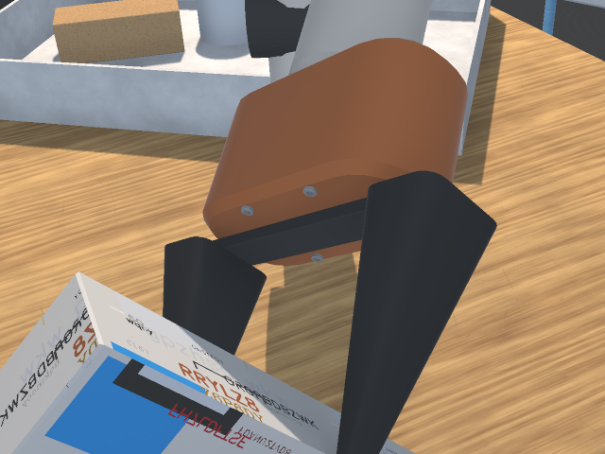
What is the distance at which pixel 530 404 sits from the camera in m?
0.59

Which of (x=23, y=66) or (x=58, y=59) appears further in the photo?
(x=58, y=59)

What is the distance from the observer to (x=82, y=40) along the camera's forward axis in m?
1.09

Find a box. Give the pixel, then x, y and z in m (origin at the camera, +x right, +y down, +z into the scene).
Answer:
(117,30), at (-0.237, -0.252, 1.090)

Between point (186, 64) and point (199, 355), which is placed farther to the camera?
point (186, 64)

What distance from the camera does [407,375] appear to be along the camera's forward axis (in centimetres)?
25.7

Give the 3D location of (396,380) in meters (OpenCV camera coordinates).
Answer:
(0.028, 0.046, 0.254)

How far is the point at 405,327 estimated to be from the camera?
25.5 cm

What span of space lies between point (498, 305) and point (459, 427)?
0.13m

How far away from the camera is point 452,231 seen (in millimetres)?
265

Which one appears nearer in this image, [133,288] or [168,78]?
[133,288]

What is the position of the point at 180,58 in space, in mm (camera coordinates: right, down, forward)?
(-160, -220, 1105)

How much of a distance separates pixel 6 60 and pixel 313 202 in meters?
0.74

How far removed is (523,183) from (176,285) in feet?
1.81

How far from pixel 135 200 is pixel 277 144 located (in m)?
0.54

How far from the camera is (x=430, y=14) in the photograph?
3.885ft

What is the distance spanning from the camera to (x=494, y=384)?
60.3 centimetres

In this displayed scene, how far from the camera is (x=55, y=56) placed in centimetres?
113.3
